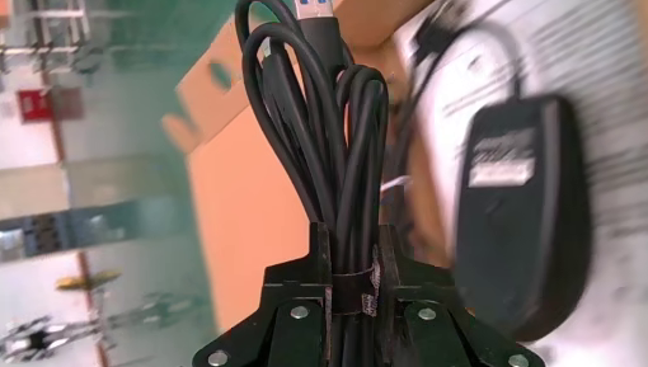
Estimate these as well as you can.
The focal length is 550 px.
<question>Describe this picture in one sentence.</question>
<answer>A black gripper holds a bundled black cable with a USB plug above an open cardboard box, with a black device with a white label lying on printed paper to the right.</answer>
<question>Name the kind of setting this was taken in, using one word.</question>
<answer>Indoors</answer>
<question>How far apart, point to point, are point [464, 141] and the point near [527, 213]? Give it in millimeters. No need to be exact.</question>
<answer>Around 49 mm.</answer>
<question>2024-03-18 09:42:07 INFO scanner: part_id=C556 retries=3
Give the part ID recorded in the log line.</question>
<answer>C556</answer>
